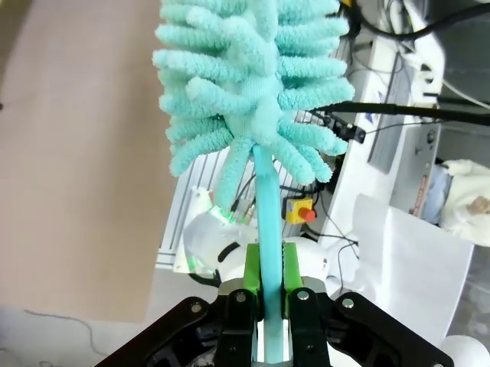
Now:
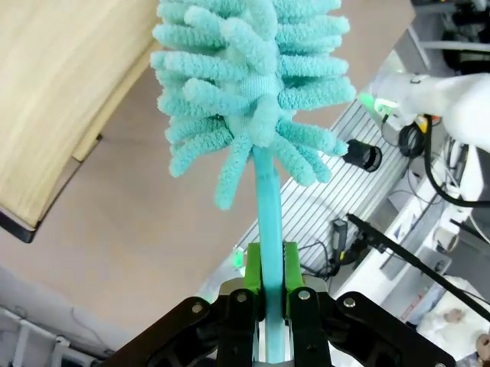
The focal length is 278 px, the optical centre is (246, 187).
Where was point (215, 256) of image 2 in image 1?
[161, 190]
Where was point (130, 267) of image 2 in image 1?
[74, 236]
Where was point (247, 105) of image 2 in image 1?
moved
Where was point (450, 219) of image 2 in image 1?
[423, 93]
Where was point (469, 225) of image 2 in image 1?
[448, 94]
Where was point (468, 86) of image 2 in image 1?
out of view
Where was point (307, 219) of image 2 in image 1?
hidden
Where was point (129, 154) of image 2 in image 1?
[28, 107]
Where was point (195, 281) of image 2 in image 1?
[152, 230]
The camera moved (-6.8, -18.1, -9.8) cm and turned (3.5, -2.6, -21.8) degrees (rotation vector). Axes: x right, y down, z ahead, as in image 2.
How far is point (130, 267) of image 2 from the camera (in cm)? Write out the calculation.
Match in image 1: (74, 236)
Lens distortion: too large to triangulate
Estimated depth ≈ 57.0 cm
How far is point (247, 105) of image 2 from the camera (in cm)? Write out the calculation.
Match in image 1: it moved, so can't triangulate
Estimated depth ≈ 11.7 cm
